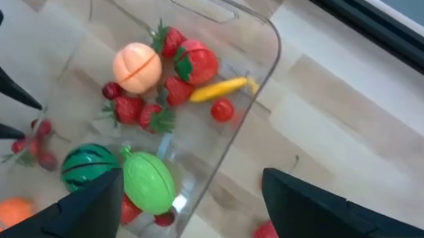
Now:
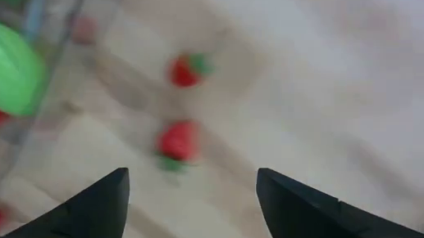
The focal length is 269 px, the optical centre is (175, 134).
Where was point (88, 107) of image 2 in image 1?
[198, 209]
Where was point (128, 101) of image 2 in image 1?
[228, 205]
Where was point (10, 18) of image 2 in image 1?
[147, 147]
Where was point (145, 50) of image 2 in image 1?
[241, 167]
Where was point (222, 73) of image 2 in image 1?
hidden
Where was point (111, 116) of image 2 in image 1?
[215, 216]
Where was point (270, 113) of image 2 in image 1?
hidden
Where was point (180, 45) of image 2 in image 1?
[267, 163]
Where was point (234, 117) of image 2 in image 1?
hidden
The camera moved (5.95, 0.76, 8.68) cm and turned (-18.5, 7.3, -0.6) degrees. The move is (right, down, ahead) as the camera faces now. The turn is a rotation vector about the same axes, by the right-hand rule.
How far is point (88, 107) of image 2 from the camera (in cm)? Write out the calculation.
Same point in image 1: (198, 209)
Lens distortion: small
Corrected for the turn = (198, 209) rotated by (18.5, -7.3, 0.6) degrees = (163, 120)
Shift in x = 163 - 88 = 75 px
Pixels from centre = 163 - 175 = -12 px
Depth = (focal length * move right - pixels from centre * move ahead) / shift = (269 * 5.95 - (-12) * 8.68) / 75 = (1600.55 - (-104.16)) / 75 = 1704.71 / 75 = 22.7 cm
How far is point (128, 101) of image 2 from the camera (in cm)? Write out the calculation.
Same point in image 1: (228, 205)
Lens distortion: small
Corrected for the turn = (228, 205) rotated by (18.5, -7.3, 0.6) degrees = (191, 116)
Shift in x = 191 - 128 = 63 px
Pixels from centre = 191 - 175 = 16 px
Depth = (focal length * move right - pixels from centre * move ahead) / shift = (269 * 5.95 - 16 * 8.68) / 63 = (1600.55 - 138.88) / 63 = 1461.67 / 63 = 23.2 cm
